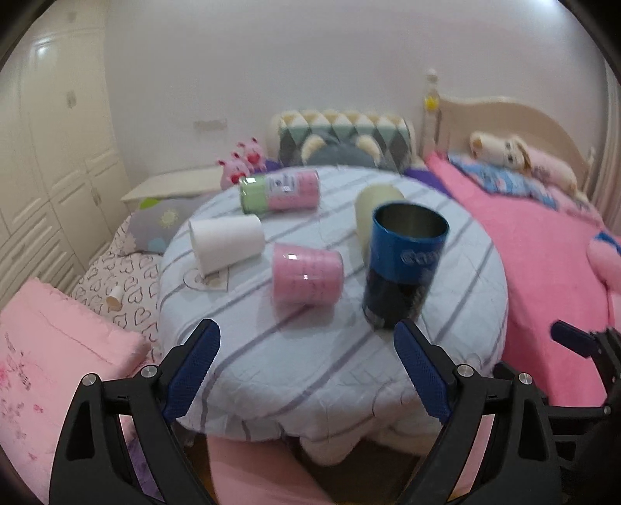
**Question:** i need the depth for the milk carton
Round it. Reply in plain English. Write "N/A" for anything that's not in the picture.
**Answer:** N/A

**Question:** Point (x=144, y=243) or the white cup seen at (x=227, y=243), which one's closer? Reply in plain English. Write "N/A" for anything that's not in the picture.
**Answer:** It's the white cup seen at (x=227, y=243).

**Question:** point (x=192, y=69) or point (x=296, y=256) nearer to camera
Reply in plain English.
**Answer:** Should be point (x=296, y=256).

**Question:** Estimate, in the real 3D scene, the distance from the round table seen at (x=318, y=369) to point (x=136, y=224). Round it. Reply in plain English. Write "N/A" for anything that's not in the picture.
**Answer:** Approximately 129 cm.

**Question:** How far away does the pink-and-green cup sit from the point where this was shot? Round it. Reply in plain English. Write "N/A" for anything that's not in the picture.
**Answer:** Depth: 38 cm.

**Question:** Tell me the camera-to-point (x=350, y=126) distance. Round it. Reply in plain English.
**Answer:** It's 104 cm away.

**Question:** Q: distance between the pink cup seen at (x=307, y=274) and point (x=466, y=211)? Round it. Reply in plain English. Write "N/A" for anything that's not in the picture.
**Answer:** Roughly 39 cm.

